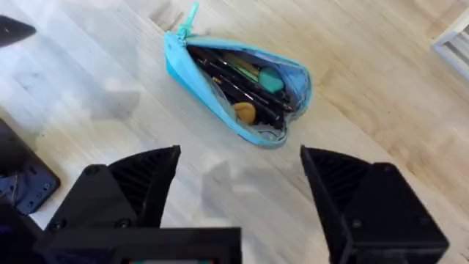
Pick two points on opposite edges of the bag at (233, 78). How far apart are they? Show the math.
Actual span ≈ 22.8 cm
Edge pixels: (164, 38), (298, 116)
Span in the image = √((298 - 164)² + (116 - 38)²) = 155 px
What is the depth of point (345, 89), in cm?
42.7
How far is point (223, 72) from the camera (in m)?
0.394
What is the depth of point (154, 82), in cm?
44.1
